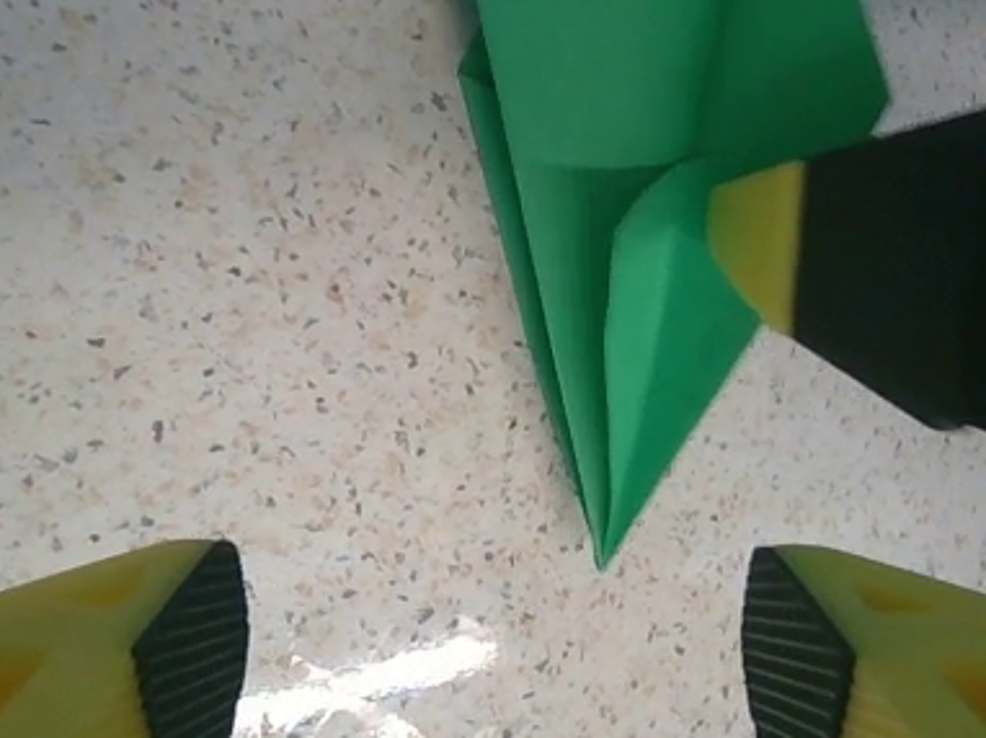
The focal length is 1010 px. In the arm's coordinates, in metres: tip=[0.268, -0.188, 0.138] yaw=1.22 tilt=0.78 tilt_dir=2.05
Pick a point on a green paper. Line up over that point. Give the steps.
Green paper: pixel (672, 45)
Spot straight below the gripper: (140, 435)
Gap right in the picture ≈ 0.117 m
Gap up in the picture ≈ 0.090 m
Picture right, in the arm's axes = (cos(yaw), sin(yaw)) = (cos(1.22), sin(1.22)) = (0.344, 0.939)
Picture up, in the arm's axes = (-sin(yaw), cos(yaw)) = (-0.939, 0.344)
Move = gap right · picture right + gap up · picture up = 0.117 · (0.344, 0.939) + 0.090 · (-0.939, 0.344) = (-0.044, 0.141) m
New position = tip + move = (0.268, -0.188) + (-0.044, 0.141) = (0.224, -0.047) m
Length of the move = √((-0.044)² + 0.141²) = 0.148 m
Lined up before moving (within 0.02 m)? 0.148 ≥ 0.02, so no
